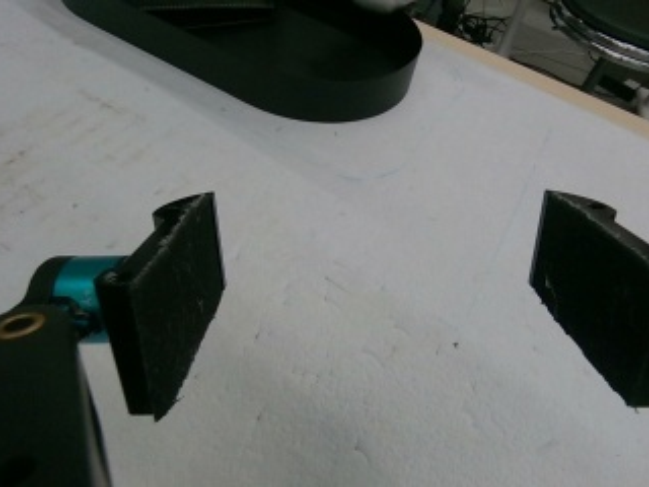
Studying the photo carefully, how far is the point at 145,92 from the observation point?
277mm

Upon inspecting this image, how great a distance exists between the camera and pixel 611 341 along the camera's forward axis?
0.082 metres

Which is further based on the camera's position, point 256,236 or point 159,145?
point 159,145

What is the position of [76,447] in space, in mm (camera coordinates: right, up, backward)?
(-27, -22, -49)

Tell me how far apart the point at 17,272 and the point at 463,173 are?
0.768 ft

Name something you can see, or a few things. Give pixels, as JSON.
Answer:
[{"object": "tray", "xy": [319, 70]}]

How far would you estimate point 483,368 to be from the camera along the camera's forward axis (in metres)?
0.186

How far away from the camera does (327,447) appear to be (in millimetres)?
159

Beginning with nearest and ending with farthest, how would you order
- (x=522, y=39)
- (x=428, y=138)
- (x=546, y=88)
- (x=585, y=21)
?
(x=428, y=138) → (x=546, y=88) → (x=585, y=21) → (x=522, y=39)

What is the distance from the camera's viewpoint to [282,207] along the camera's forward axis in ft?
0.754

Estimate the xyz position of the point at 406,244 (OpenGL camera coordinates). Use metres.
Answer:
(0.042, 0.000, -0.224)

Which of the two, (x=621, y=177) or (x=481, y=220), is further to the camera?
(x=621, y=177)

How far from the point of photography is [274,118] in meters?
0.277

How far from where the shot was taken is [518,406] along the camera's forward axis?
6.96 inches

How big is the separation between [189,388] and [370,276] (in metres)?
0.092

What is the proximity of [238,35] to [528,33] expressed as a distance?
2.071m

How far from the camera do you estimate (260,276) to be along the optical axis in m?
0.201

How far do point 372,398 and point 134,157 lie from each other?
0.174 metres
